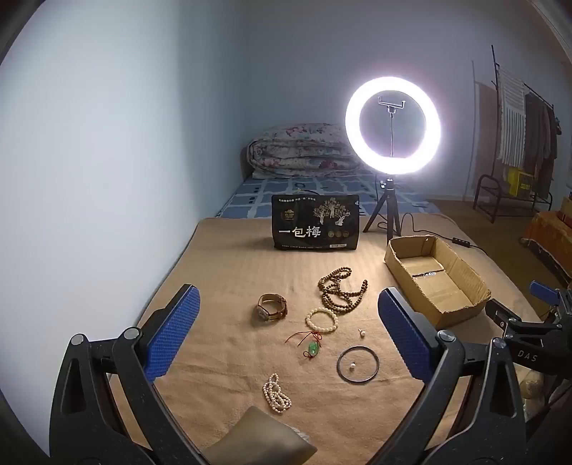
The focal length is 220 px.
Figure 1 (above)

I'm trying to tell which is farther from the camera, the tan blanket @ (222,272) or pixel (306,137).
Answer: Pixel (306,137)
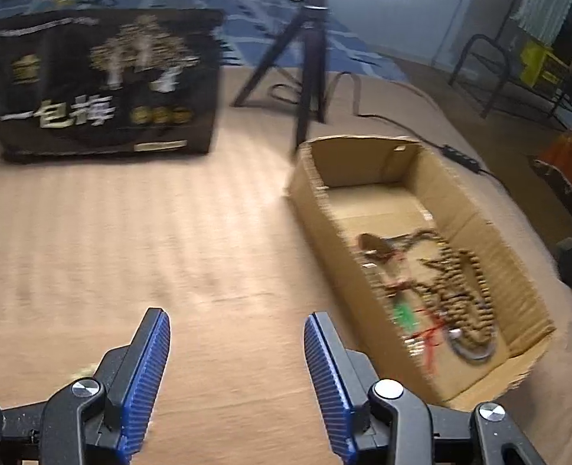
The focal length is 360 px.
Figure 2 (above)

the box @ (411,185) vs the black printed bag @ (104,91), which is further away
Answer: The box
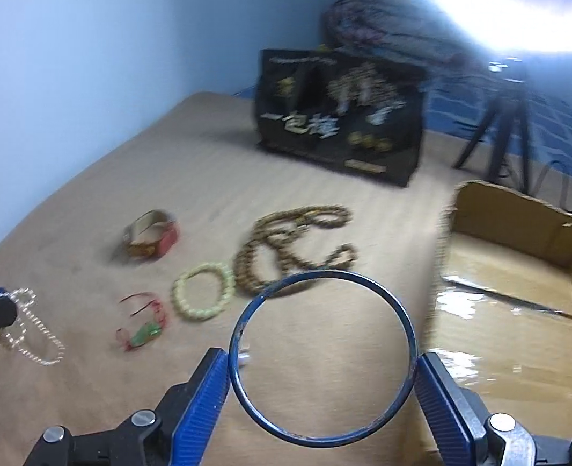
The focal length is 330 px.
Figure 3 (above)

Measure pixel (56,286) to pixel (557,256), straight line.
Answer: 54.8 cm
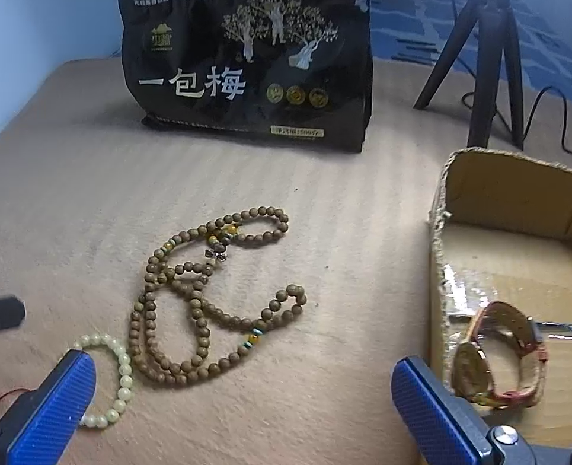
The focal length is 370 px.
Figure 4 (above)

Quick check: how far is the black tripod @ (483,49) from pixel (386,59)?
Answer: 26.2 cm
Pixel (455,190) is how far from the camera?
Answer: 22.8 cm
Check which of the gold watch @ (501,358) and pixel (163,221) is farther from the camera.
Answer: Pixel (163,221)
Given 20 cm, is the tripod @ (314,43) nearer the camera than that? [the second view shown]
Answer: No
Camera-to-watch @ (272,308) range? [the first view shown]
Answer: 41.8 cm
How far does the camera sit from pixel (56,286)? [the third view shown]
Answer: 30.1 cm
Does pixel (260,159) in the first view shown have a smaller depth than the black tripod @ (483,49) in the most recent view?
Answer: No
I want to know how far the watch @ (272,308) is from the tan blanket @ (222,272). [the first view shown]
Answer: 17.5 cm
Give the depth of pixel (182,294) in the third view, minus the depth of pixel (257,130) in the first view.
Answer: -128.1 cm
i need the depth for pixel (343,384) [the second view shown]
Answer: 8.3 cm
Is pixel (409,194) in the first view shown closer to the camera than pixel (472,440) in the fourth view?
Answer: No
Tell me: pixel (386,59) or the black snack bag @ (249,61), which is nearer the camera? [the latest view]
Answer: The black snack bag @ (249,61)
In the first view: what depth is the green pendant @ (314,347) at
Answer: 33.3 cm
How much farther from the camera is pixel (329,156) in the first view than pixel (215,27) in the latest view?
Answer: 100.1 cm
